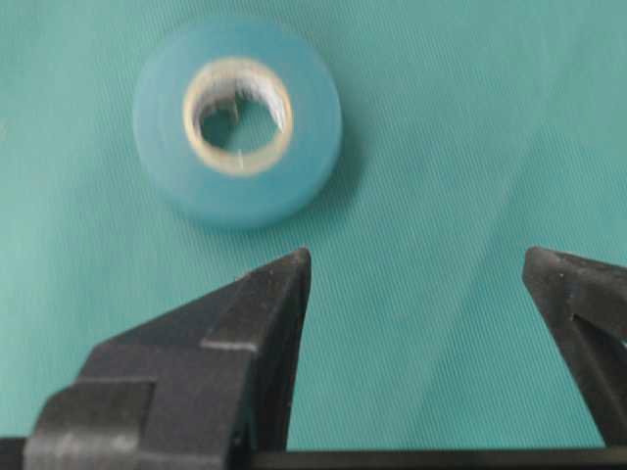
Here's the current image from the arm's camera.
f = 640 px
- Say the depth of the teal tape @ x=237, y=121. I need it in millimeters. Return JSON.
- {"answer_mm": 237}
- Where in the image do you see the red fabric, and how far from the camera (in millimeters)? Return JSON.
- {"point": null, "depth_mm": null}
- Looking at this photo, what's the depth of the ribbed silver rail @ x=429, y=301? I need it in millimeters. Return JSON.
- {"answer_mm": null}
